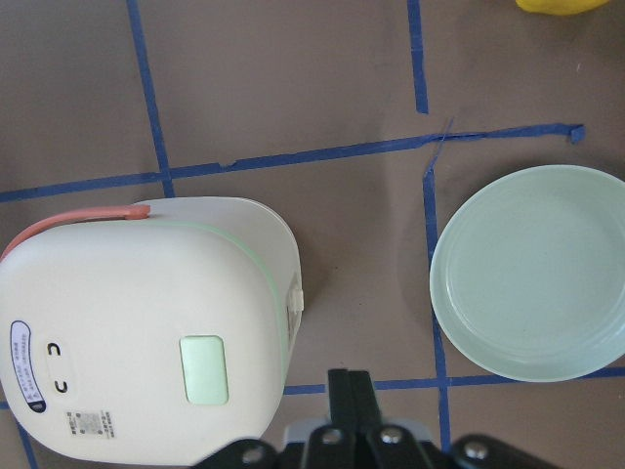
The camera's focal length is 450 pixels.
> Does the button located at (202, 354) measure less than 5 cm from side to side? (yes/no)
yes
